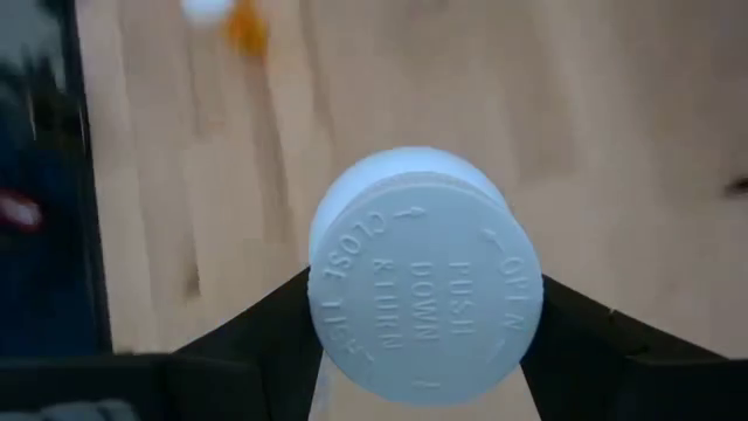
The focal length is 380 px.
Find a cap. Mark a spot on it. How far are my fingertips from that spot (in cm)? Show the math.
Where the fingertips would meet: at (413, 277), depth ≈ 10.9 cm
Cap: at (423, 275), depth ≈ 8.2 cm
Ahead = object depth - fingertip depth = 8.2 - 10.9 = -2.7 cm
Right of the fingertips ≈ 0.0 cm
Down from the fingertips ≈ -0.5 cm
Distance = sqrt(ahead^2 + right^2 + down^2) = sqrt((-2.7)^2 + 0.0^2 + (-0.5)^2) = 2.7 cm
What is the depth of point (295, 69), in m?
0.341
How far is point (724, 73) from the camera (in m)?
0.292
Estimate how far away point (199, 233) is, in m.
0.338
